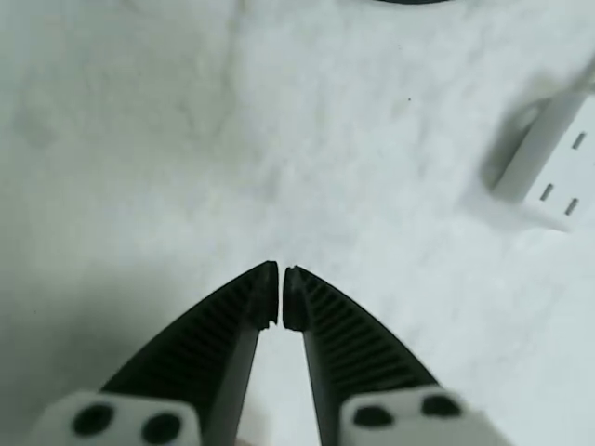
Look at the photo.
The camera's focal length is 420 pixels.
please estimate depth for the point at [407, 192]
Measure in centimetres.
17.8 cm, roughly.
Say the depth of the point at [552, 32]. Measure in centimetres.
The depth is 17.0 cm.
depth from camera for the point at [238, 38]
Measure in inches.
About 6.5 in.
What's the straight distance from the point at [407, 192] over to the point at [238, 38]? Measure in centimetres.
9.3 cm
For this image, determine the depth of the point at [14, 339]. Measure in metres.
That's 0.181 m.
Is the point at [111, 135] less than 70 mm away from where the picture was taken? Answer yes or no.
no
